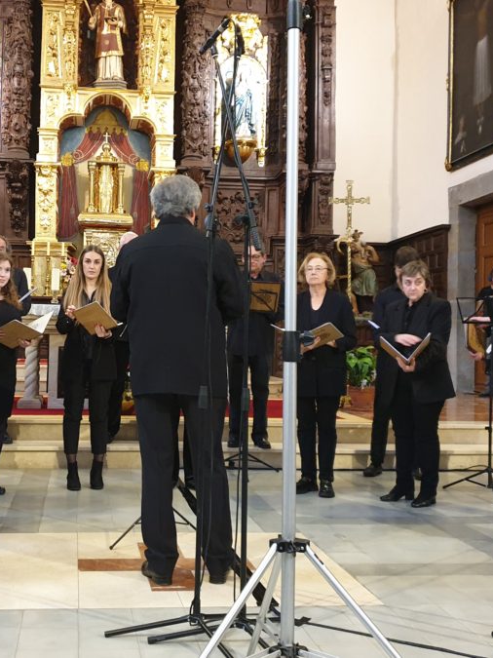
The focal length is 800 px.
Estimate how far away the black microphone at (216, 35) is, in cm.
268.8
